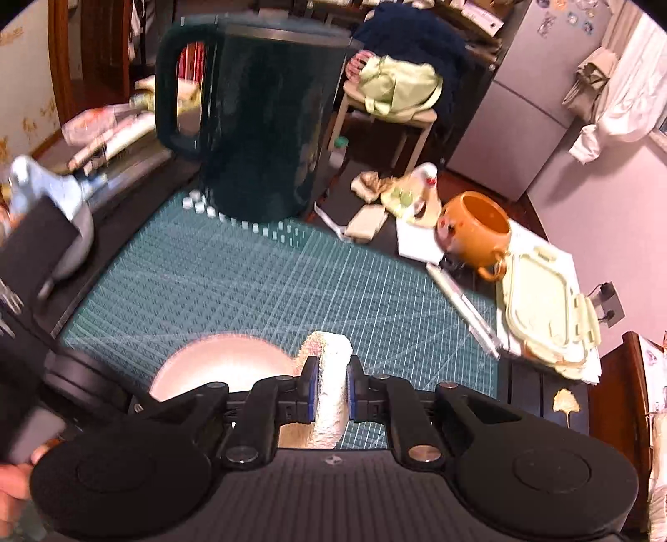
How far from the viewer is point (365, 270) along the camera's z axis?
36.1 cm

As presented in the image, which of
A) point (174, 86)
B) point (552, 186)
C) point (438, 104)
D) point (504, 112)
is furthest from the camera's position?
point (552, 186)

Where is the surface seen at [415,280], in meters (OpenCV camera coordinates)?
(0.100, -0.013, 0.372)

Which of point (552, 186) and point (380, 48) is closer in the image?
point (380, 48)

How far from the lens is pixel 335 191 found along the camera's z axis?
44.1 centimetres

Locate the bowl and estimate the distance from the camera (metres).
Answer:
(217, 363), 0.204 metres

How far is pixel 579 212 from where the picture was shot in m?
1.135

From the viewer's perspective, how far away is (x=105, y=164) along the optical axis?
304mm

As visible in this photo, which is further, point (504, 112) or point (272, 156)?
point (504, 112)

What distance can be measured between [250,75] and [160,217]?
0.203 metres

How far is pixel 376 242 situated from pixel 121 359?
1.068ft

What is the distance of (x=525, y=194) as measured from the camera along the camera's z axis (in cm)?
160.1

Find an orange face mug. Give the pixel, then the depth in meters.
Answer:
(475, 229), 0.361 meters

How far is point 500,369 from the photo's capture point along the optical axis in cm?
32.9

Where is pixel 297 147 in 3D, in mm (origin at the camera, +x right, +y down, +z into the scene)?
(-39, -153, 305)

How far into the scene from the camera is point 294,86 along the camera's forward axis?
9.54 inches

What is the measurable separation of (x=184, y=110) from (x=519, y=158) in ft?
5.507

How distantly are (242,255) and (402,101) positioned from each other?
0.858 metres

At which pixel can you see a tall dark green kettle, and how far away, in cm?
[267, 116], 26.3 cm

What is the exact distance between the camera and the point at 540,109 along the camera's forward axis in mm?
1114

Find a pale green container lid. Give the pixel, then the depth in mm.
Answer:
(546,309), 371 mm
